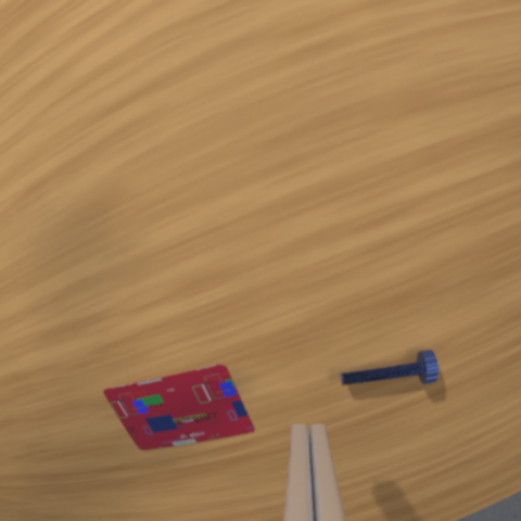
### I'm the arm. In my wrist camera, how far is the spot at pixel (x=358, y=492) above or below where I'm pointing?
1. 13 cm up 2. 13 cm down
2. 13 cm down

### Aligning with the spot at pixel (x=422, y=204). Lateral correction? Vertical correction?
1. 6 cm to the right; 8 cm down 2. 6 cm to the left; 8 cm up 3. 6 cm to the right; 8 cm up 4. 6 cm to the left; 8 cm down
3. 6 cm to the right; 8 cm up

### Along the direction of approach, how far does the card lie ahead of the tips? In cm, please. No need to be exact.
6 cm

